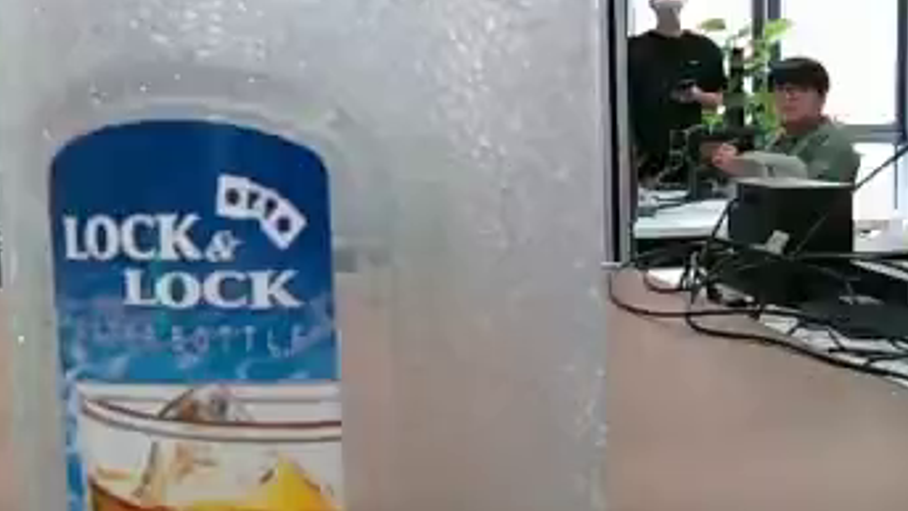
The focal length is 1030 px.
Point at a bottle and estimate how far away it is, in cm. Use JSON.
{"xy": [308, 123], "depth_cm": 11.6}
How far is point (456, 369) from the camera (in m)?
0.126
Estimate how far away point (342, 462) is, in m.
0.120
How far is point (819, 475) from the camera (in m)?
0.510
